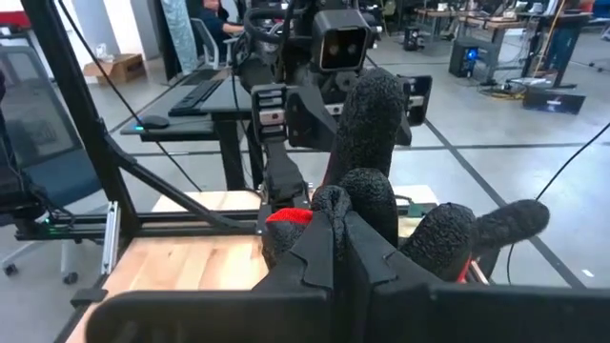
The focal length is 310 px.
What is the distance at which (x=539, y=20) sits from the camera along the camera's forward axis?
12.073 feet

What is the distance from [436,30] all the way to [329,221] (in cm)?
733.8

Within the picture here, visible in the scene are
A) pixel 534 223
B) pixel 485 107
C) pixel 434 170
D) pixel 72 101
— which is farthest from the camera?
pixel 485 107

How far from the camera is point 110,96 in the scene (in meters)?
4.310

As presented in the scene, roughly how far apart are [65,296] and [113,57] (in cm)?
474.4

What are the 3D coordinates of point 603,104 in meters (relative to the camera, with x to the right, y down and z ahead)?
(3.604, -0.827, 3.648)

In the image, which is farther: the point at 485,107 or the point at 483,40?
the point at 483,40

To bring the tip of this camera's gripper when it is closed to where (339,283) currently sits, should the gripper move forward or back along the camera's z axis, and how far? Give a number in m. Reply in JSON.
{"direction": "back", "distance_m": 0.019}

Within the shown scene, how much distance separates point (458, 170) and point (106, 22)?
552.4cm

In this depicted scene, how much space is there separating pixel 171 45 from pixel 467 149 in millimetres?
4503

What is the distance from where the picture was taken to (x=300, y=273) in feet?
0.208

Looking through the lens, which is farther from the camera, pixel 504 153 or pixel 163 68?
pixel 163 68

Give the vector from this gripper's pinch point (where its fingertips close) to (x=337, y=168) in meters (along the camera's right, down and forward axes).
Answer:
(0.005, -0.021, 0.029)

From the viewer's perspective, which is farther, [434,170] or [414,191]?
[434,170]

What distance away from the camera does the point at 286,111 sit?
0.286m

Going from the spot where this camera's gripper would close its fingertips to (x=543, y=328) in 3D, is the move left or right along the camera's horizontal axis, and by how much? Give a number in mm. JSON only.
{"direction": "right", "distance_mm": 17}

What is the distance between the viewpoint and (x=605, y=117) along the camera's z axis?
3.334 meters

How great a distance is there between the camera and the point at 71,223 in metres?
0.761

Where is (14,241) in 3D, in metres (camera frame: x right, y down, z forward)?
(-1.853, 0.439, 1.969)

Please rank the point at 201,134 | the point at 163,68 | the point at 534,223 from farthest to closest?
the point at 163,68 > the point at 201,134 > the point at 534,223

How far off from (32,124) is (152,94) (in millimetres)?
2964

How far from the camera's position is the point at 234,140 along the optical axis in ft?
3.848

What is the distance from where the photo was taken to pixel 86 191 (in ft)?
5.172

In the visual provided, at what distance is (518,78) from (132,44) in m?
5.937

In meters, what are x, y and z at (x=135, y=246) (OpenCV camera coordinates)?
(-0.386, 0.169, 0.711)

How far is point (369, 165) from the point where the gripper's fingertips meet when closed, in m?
0.038

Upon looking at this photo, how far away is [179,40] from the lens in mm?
4720
